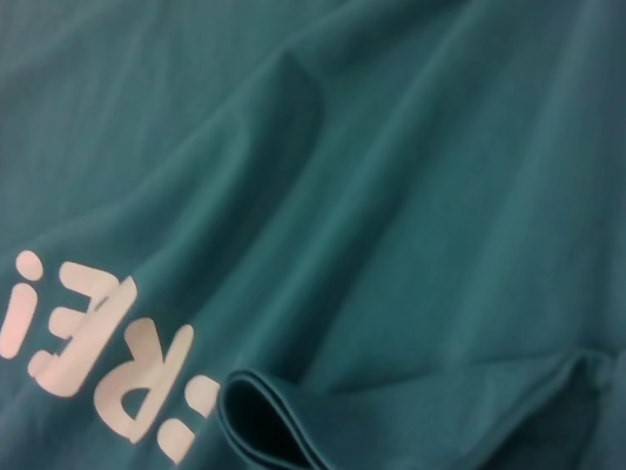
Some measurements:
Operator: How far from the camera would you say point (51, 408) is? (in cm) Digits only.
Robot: 27.3
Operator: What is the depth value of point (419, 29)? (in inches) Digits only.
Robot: 10.1
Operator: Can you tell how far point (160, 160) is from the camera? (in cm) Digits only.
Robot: 30.0
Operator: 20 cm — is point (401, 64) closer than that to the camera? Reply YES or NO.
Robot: NO
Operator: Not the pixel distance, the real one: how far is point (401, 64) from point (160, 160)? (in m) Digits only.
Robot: 0.109
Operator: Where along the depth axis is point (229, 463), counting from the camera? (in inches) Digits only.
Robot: 9.2
